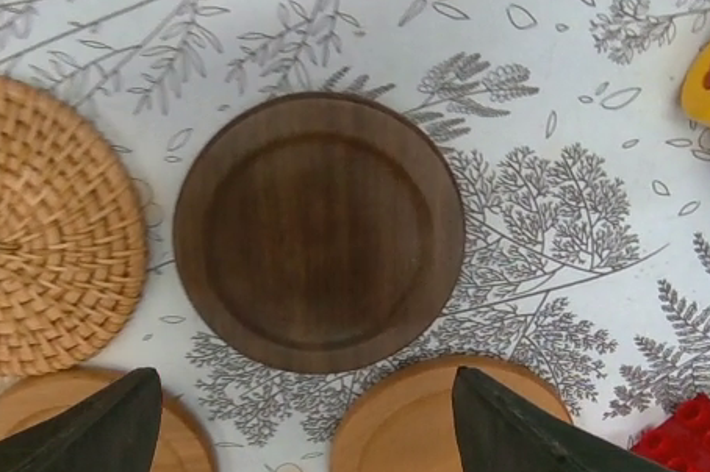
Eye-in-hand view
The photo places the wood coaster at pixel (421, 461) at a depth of 22.4 cm.
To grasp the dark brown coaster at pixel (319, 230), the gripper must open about 8.9 cm.
